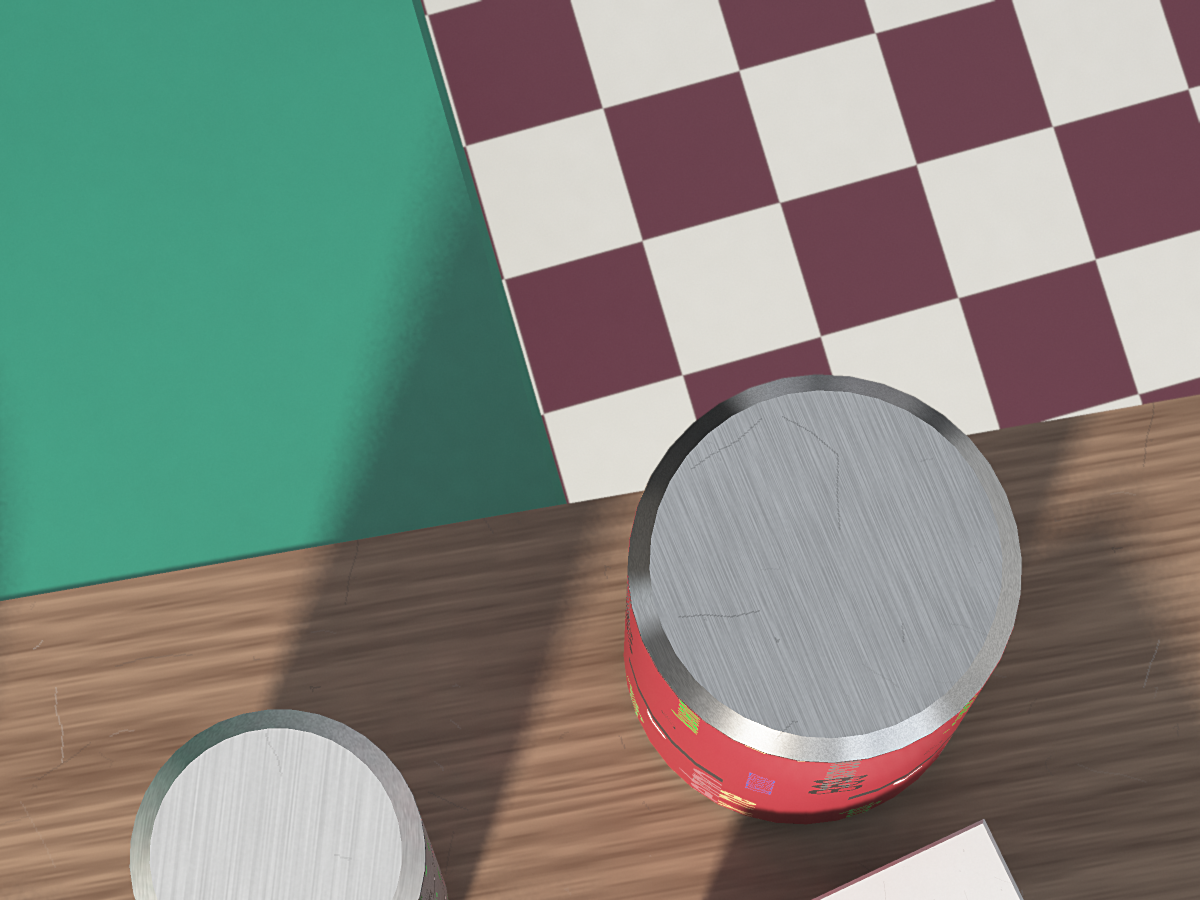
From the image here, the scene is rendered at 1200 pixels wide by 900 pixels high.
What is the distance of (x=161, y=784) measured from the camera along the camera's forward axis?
73.4 cm

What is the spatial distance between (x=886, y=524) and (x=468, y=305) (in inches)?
6.07

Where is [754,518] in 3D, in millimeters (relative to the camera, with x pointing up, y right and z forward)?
(-13, 29, 766)

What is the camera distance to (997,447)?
0.881m

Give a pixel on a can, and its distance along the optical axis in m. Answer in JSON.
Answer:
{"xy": [816, 596], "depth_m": 0.763}

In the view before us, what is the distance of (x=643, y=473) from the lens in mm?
1681

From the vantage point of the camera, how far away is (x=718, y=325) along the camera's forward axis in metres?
1.694

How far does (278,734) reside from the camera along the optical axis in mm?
733

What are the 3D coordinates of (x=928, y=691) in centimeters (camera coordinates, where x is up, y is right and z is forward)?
(-4.5, 6.1, 75.9)

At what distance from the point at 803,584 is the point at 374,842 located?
0.316 feet

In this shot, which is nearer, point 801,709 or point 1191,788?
point 801,709

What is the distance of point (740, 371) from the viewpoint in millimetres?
1690

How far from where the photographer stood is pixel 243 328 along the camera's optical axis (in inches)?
34.92

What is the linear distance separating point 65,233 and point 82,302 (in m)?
0.016

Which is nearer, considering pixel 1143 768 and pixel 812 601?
pixel 812 601

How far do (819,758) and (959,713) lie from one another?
1.12 inches

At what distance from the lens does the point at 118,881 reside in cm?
86.2
